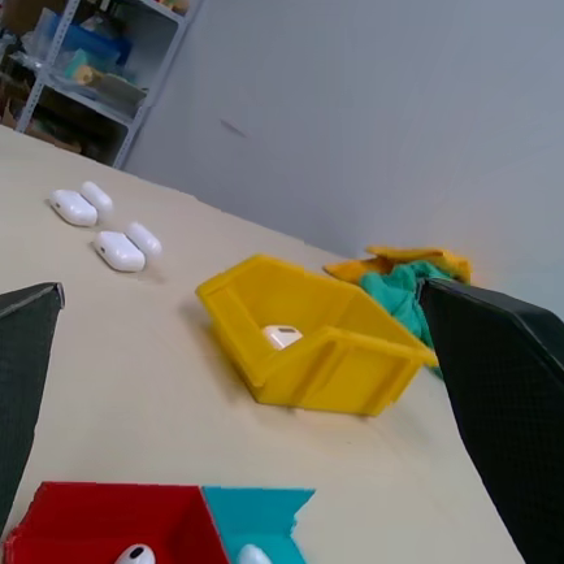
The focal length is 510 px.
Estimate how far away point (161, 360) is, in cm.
39.0
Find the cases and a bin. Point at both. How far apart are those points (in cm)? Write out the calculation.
Cases: at (121, 252), depth ~ 49.3 cm
Bin: at (311, 338), depth ~ 38.2 cm
Gap across the image ~ 17.4 cm
Depth gap = 49.3 - 38.2 = 11.1 cm
Distance = sqrt(gap across the image**2 + depth gap**2) = sqrt(17.4**2 + 11.1**2) = 20.6 cm
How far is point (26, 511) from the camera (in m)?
0.203
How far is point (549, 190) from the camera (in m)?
0.839
